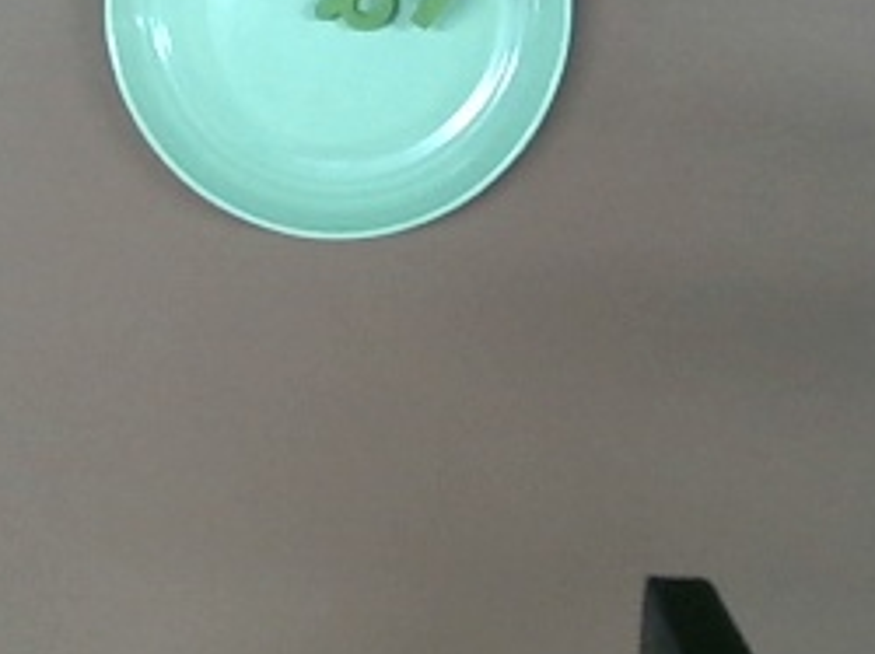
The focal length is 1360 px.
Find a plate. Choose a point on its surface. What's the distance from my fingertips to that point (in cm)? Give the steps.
Where the fingertips would meet: pixel (241, 653), depth ≈ 16.4 cm
Plate: pixel (295, 89), depth ≈ 60.6 cm
Ahead = object depth - fingertip depth = 60.6 - 16.4 = 44.2 cm
Right of the fingertips ≈ -0.3 cm
Down from the fingertips ≈ -8.5 cm
Distance = √(ahead² + right² + down²) = √(44.2² + (-0.3)² + (-8.5)²) = 45.0 cm
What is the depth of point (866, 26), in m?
0.596
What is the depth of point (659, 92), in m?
0.604
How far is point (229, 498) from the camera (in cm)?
63.9
